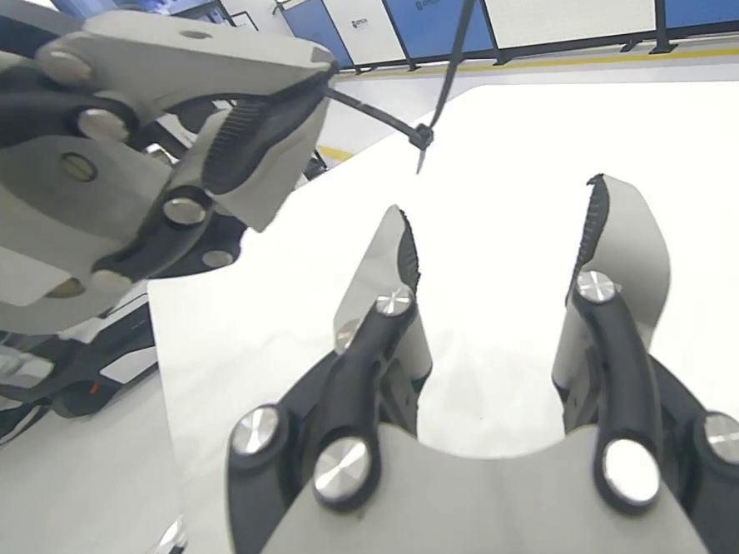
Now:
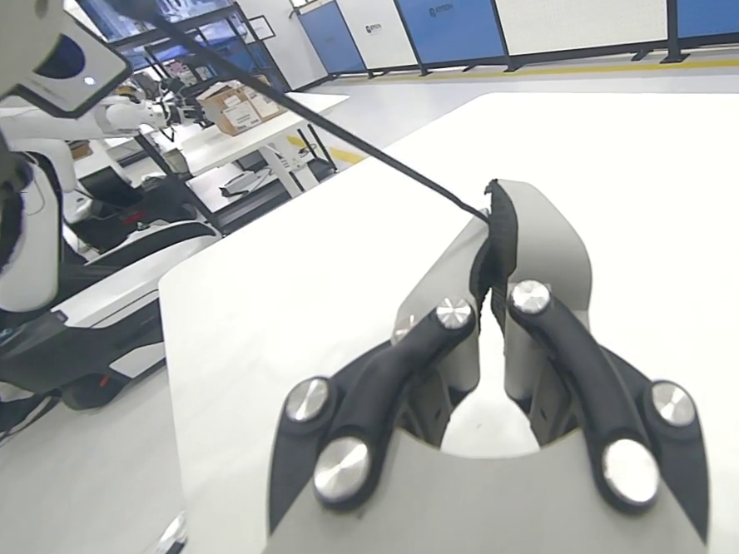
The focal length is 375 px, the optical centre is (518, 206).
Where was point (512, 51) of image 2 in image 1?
[501, 44]
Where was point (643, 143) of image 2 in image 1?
[636, 133]
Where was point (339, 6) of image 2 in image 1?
[323, 1]
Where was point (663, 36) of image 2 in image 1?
[652, 26]
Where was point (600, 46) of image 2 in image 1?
[589, 38]
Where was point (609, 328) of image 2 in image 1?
hidden
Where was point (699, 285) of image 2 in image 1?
[695, 273]
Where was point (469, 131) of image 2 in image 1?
[461, 125]
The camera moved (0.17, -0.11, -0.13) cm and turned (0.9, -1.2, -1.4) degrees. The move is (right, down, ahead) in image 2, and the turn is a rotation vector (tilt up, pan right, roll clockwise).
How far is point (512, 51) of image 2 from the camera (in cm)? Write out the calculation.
Match in image 1: (501, 44)
Lens distortion: small
Corrected for the turn = (501, 44) rotated by (-0.9, 1.2, 1.4) degrees = (513, 51)
Shift in x = 513 - 512 = 1 px, too small to triangulate
Depth ≈ 238.6 cm
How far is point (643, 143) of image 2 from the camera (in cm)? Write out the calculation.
Match in image 1: (636, 133)
Lens distortion: small
Corrected for the turn = (636, 133) rotated by (-0.9, 1.2, 1.4) degrees = (646, 142)
Shift in x = 646 - 643 = 3 px, too small to triangulate
Depth ≈ 38.0 cm
